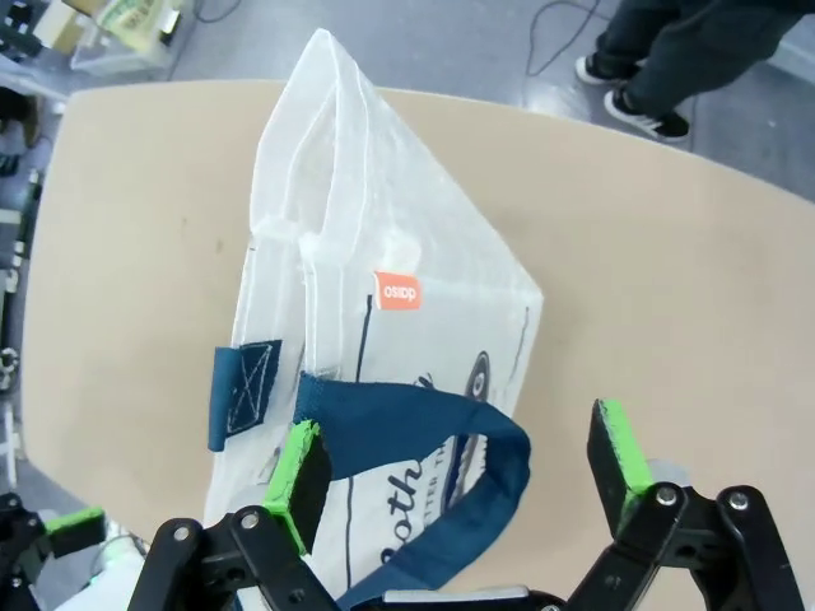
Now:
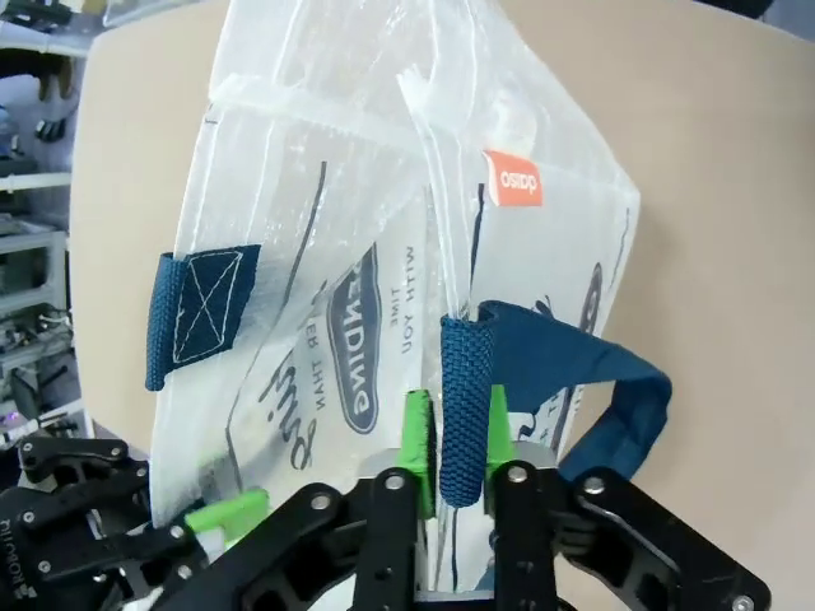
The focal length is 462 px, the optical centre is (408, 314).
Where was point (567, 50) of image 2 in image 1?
[493, 167]
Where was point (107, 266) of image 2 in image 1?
[62, 317]
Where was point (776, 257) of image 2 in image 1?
[666, 346]
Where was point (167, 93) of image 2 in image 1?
[137, 162]
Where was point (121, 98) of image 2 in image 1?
[93, 158]
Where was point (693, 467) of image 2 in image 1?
[593, 528]
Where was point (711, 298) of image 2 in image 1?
[606, 382]
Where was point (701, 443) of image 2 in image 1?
[599, 507]
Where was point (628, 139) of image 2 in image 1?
[538, 247]
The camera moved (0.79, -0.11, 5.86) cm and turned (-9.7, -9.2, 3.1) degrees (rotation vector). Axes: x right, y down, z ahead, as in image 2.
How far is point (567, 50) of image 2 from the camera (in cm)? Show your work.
In image 1: (493, 167)
Lens distortion: too large to triangulate
Estimated depth: about 30.9 cm
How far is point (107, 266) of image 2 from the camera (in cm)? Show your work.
In image 1: (62, 317)
Lens distortion: too large to triangulate
Estimated depth: about 53.1 cm
